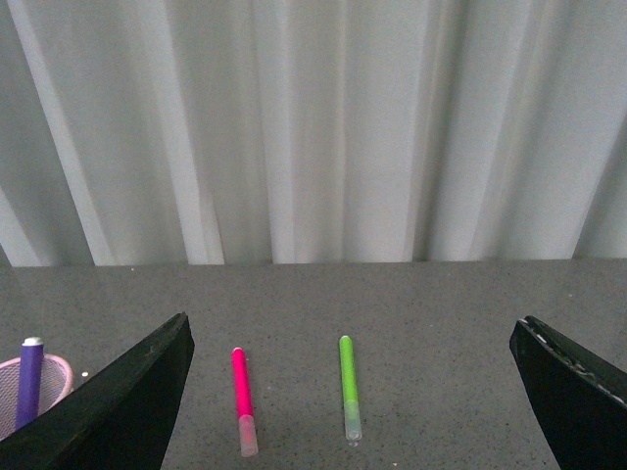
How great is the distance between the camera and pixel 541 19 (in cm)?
47.7

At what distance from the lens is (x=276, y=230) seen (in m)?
0.64

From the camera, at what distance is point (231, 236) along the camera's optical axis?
2.215 feet

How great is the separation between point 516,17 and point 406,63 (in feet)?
0.45

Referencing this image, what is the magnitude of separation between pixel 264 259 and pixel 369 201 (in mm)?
228

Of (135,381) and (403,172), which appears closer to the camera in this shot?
(135,381)

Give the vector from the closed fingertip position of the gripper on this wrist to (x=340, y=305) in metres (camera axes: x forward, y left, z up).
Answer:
(0.462, -0.030, -0.072)

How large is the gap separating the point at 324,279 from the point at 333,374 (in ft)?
0.63

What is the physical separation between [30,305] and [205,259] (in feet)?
0.84

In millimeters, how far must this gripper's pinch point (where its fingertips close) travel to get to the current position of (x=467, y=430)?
362

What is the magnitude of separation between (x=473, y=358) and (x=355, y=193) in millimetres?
303

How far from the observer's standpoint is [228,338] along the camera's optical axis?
19.81 inches

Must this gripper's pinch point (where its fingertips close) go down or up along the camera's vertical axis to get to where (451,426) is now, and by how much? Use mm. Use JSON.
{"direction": "down", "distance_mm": 166}

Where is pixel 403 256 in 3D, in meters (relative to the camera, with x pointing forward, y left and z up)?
(0.664, -0.152, -0.028)

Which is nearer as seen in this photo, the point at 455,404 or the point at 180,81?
the point at 455,404

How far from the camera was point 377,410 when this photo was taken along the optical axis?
407 mm

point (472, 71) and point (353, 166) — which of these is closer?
point (472, 71)

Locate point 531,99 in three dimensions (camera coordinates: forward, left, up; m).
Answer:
(0.547, -0.308, 0.199)

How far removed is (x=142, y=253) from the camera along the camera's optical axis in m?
0.68

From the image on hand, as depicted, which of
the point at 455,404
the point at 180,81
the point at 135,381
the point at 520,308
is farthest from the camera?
the point at 520,308

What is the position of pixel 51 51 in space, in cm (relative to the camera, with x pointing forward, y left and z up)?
(47.7, 32.4, 23.3)

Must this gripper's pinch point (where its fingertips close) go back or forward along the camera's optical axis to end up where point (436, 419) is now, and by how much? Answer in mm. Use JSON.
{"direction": "forward", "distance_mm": 297}

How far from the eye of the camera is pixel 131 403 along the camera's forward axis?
7.3 centimetres

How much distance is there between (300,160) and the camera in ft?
1.87

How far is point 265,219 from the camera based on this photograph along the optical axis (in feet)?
2.24

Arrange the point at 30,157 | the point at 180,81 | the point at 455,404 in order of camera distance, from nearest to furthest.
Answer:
the point at 455,404 → the point at 180,81 → the point at 30,157

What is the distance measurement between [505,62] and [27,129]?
673mm
